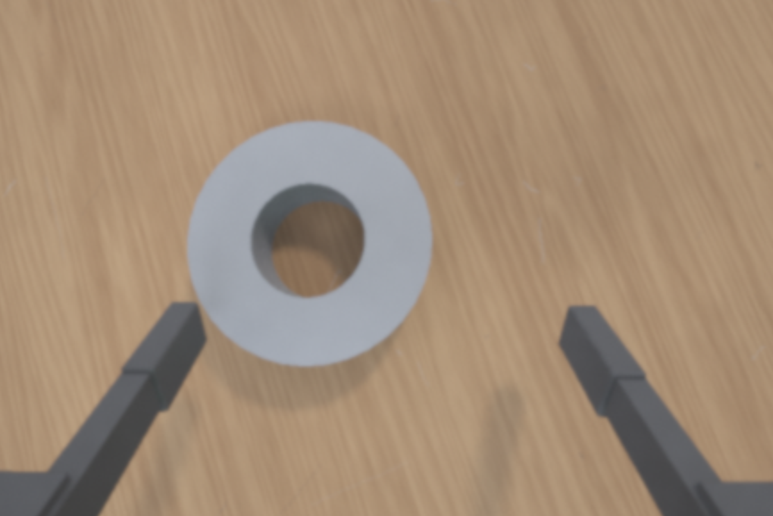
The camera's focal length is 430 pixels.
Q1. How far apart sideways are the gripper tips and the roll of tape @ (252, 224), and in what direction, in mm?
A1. 36 mm left, more or less.

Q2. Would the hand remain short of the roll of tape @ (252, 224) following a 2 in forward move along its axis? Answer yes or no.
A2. No

